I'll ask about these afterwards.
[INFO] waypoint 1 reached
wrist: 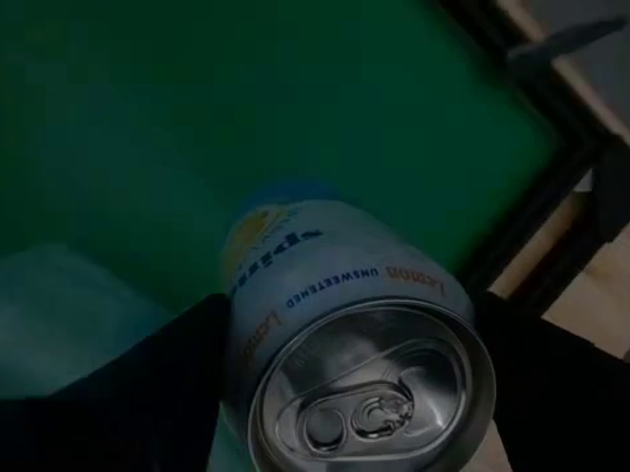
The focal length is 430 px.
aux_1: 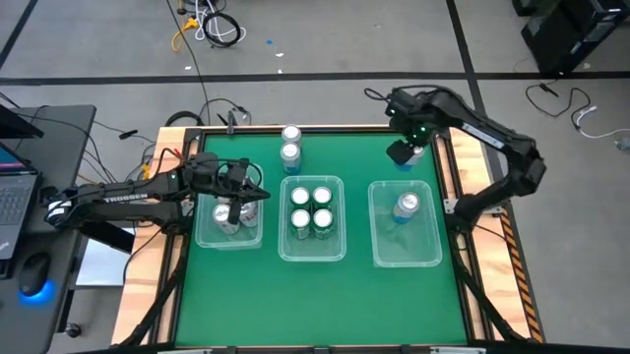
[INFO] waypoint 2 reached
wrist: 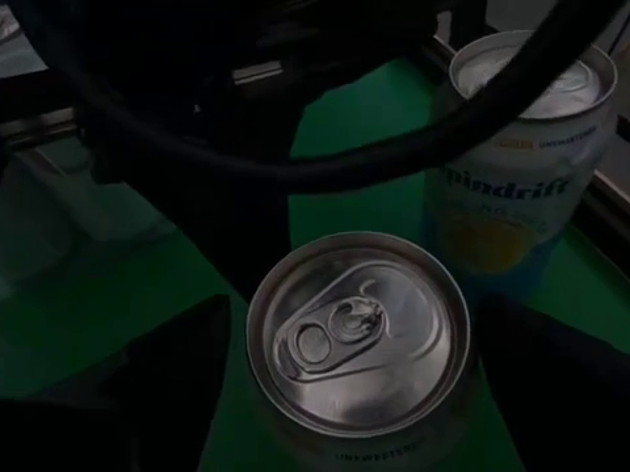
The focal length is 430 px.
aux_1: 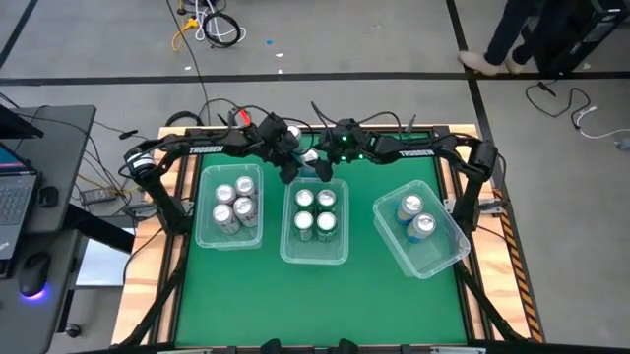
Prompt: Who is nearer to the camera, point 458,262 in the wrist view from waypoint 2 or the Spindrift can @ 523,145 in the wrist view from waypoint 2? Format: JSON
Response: {"answer": "Spindrift can @ 523,145 in the wrist view from waypoint 2"}

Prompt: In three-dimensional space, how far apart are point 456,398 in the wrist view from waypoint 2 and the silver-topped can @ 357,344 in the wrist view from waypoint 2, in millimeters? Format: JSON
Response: {"answer_mm": 25}

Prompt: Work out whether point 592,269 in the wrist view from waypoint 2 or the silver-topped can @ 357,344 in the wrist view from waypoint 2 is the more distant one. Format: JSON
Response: {"answer": "point 592,269 in the wrist view from waypoint 2"}

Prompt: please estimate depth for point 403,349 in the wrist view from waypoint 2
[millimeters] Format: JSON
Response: {"answer_mm": 103}

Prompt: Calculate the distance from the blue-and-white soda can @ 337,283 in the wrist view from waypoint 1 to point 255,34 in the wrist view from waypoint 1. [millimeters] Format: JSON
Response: {"answer_mm": 247}

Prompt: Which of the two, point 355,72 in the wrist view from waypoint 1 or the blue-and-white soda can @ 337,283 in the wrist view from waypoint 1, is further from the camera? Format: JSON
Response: {"answer": "point 355,72 in the wrist view from waypoint 1"}

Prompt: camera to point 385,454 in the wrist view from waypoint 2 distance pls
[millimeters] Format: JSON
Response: {"answer_mm": 97}

